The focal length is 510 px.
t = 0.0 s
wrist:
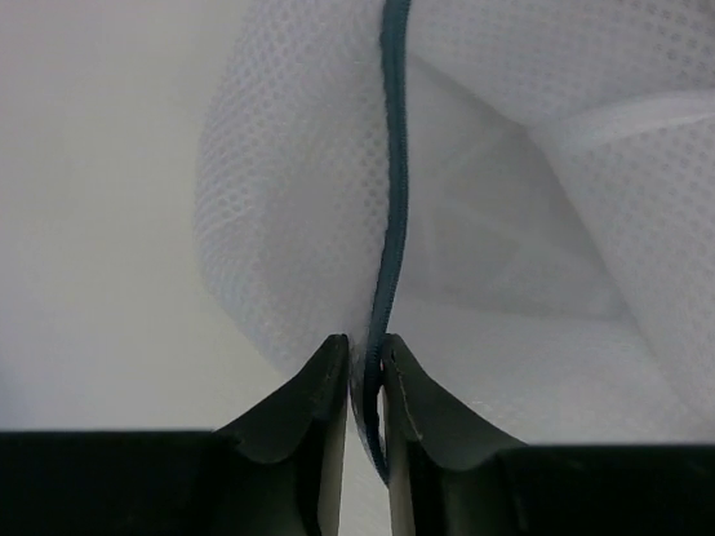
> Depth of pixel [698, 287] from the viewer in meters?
0.159 meters
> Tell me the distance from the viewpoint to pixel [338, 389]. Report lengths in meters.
0.107 meters
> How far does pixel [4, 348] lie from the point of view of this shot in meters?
0.313 meters
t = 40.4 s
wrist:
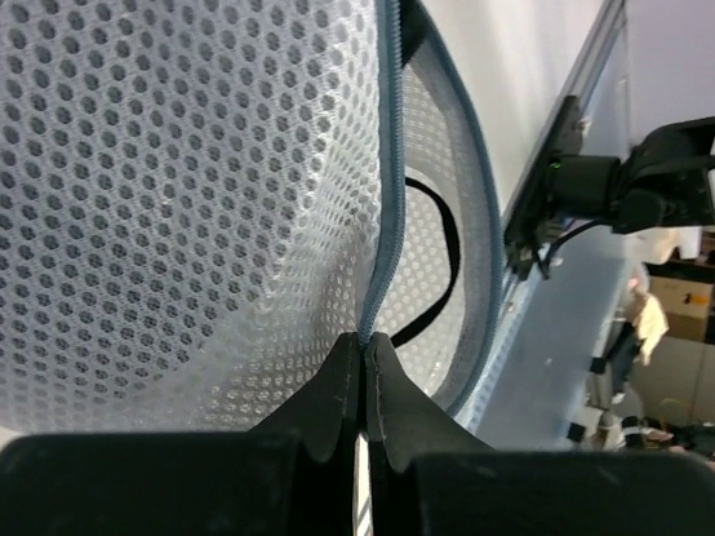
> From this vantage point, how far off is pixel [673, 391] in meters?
3.131 meters
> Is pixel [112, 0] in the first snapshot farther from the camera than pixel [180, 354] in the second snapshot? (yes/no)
Yes
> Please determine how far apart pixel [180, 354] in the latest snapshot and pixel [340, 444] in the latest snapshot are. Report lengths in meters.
0.078 meters
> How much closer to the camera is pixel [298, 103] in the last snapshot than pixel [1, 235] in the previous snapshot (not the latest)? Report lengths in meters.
0.171 meters
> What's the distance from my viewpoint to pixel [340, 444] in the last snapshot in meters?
0.070 meters
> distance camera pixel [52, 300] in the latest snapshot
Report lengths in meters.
0.123 meters
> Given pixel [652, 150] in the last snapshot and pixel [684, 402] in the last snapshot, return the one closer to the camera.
Pixel [652, 150] in the last snapshot
